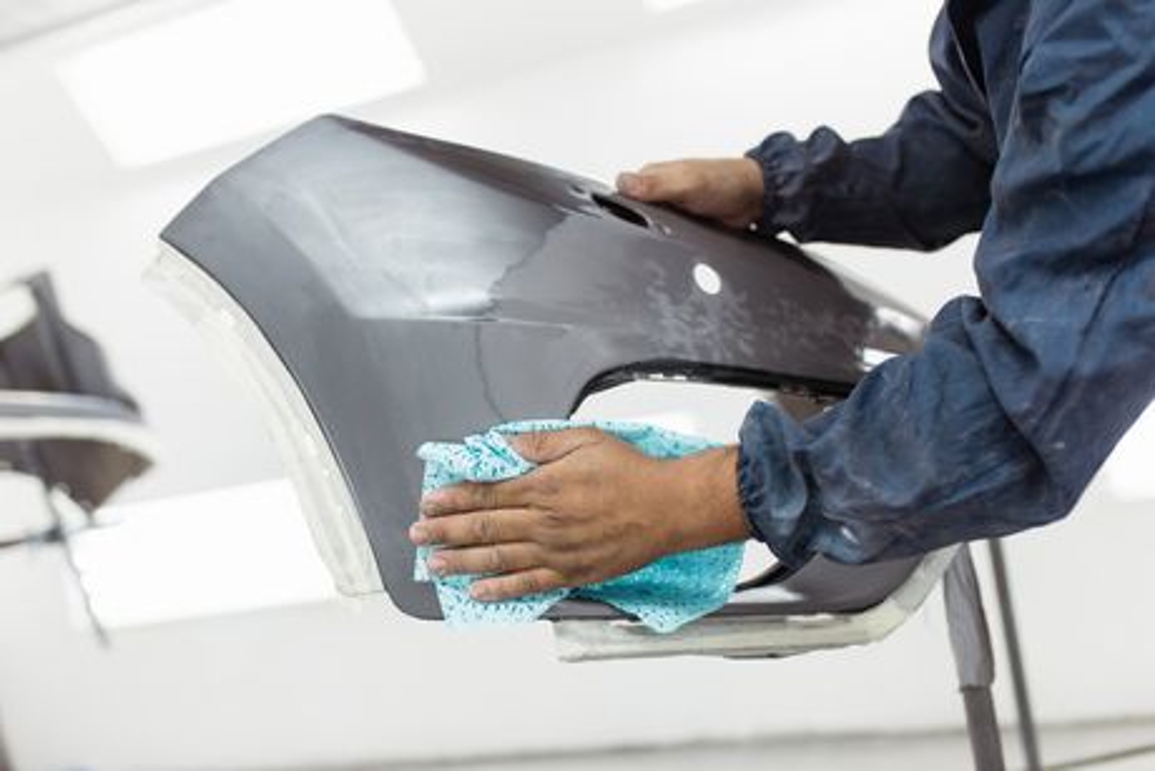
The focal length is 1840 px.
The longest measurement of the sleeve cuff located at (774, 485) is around 10.0 centimetres.
